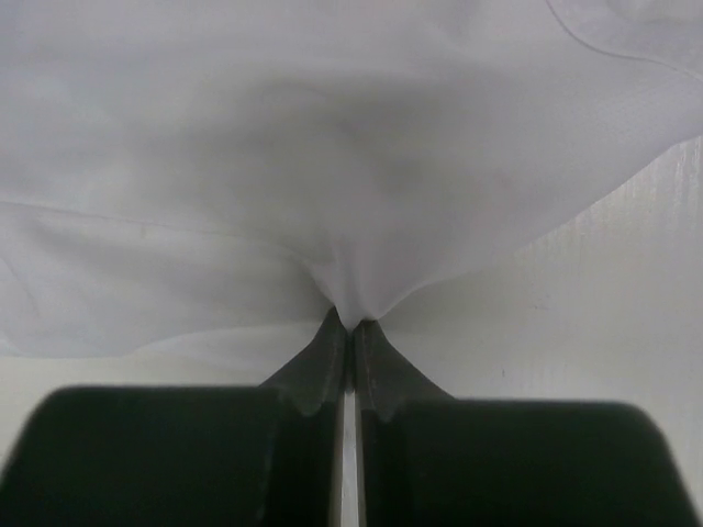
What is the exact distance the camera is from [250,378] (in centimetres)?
16.0

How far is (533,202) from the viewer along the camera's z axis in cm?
12.9

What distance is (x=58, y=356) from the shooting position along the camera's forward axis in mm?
172

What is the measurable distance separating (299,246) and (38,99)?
99 mm

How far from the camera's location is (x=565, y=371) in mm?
142

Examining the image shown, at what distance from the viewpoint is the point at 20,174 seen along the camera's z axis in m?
0.148

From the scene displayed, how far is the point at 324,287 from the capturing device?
0.145 metres

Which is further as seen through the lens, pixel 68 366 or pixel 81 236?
pixel 68 366

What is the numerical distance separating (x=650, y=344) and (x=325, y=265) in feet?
0.351

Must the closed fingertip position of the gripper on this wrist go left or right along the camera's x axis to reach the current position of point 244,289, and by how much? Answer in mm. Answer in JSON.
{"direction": "left", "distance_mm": 37}

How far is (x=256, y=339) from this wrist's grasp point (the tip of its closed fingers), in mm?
35

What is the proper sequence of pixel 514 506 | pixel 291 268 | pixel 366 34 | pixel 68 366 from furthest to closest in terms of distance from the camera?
pixel 68 366 > pixel 291 268 > pixel 366 34 > pixel 514 506

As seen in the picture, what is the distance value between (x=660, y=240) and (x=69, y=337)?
21.0 centimetres

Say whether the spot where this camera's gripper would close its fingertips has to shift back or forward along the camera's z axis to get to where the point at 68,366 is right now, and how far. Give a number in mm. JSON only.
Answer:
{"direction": "forward", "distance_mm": 24}

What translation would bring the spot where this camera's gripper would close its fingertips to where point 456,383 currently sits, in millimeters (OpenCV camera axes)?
(38, 22, 0)

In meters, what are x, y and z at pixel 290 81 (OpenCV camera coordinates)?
(-0.019, -0.056, 0.128)

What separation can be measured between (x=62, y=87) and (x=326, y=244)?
0.333ft

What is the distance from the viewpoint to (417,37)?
4.76 inches

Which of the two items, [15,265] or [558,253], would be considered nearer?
[558,253]

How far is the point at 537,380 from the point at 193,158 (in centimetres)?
13.6

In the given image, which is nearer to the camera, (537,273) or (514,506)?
(514,506)

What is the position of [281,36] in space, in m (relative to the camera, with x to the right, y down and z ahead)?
(-0.021, -0.069, 0.126)

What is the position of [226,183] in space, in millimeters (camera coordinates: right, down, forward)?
(-42, -28, 142)

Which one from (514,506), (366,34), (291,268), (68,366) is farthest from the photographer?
(68,366)

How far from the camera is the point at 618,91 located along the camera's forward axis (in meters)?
0.117

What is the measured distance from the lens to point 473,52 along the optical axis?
12.0 cm

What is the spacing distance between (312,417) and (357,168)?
10.2 cm
